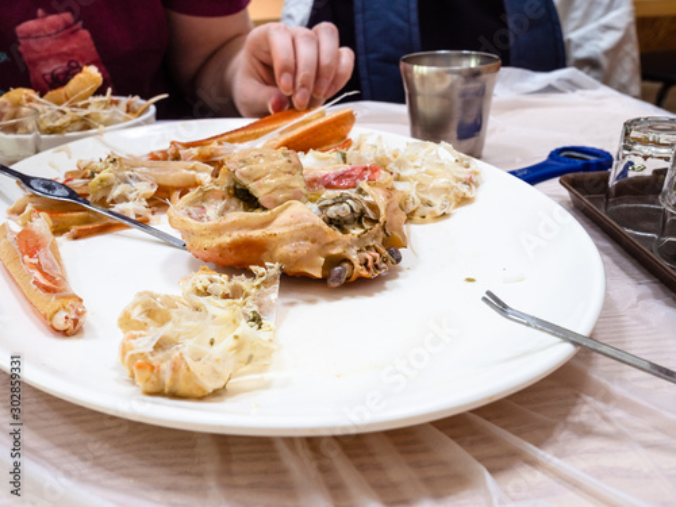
- the stainless steel cup real width: 6.5 cm
- the stainless steel cup distance from viewpoint: 68.7 cm
- range to the small white bowl at <93, 131>: 67.9 cm
